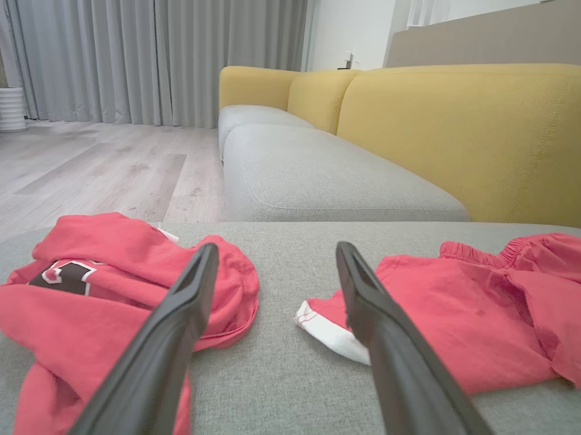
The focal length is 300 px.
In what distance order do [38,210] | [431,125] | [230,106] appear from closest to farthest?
[431,125] → [38,210] → [230,106]

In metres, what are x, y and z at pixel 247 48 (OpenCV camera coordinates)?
(-0.474, -1.872, 3.296)

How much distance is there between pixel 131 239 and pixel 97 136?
9.609ft

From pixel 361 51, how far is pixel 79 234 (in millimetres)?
2281

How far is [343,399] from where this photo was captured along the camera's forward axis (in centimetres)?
19.2

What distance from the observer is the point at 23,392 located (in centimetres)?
13.3

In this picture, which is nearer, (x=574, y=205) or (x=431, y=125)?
(x=574, y=205)

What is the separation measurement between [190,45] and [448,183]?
10.628ft

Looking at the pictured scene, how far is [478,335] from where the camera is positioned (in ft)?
0.719

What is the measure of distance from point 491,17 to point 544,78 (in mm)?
656

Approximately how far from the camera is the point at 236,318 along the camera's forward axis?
0.754 ft

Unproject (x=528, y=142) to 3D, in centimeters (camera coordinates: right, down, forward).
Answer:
(52.8, -16.6, 66.8)

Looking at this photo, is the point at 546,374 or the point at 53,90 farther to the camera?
the point at 53,90

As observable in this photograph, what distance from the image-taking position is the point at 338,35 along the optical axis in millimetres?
2461

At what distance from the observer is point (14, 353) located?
19.2 centimetres

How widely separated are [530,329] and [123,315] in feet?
1.027

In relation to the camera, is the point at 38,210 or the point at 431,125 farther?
the point at 38,210

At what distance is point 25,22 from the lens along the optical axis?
268.3 centimetres

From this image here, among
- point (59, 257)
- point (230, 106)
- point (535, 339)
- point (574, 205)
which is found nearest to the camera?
point (59, 257)

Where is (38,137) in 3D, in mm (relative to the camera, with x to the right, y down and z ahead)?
(-2099, -674, 2326)

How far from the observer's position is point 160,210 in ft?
4.256

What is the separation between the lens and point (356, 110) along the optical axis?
146.2 cm

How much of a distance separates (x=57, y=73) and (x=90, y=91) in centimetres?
34.0
